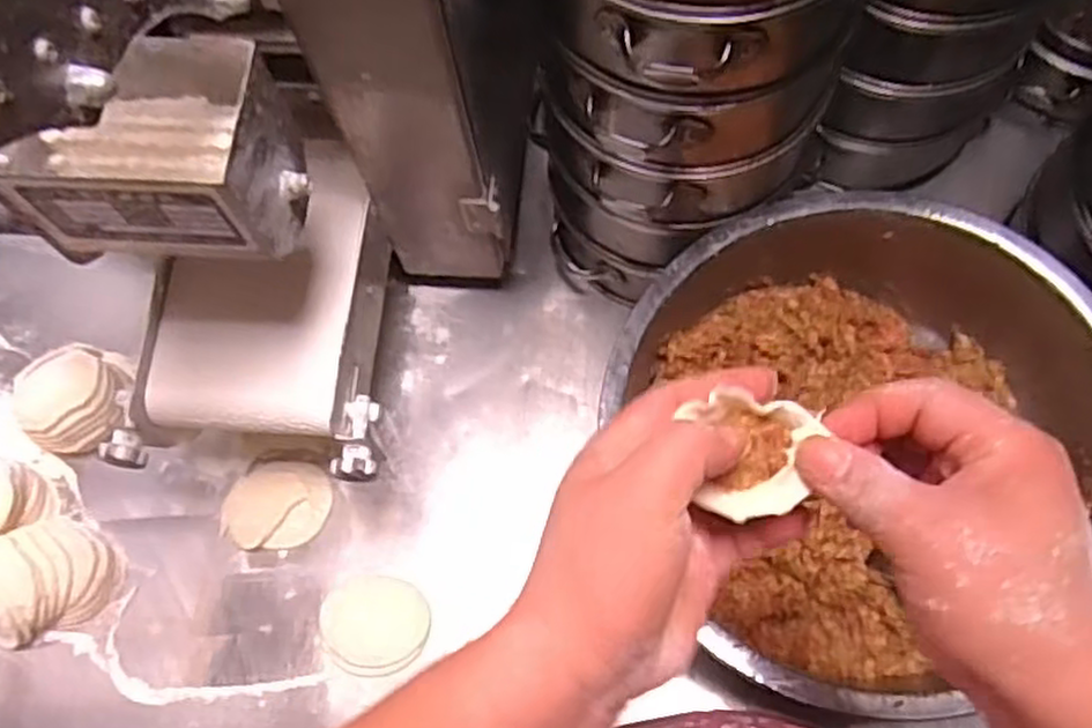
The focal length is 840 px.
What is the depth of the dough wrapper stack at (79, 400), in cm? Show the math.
Edge pixels: (11, 387), (133, 387)
True size: about 9.6 cm
Apparent size = 133 - 11 = 122 px
Distance from the camera = focal length * true size / apparent size = 840 * 9.6 / 122 = 66.1 cm
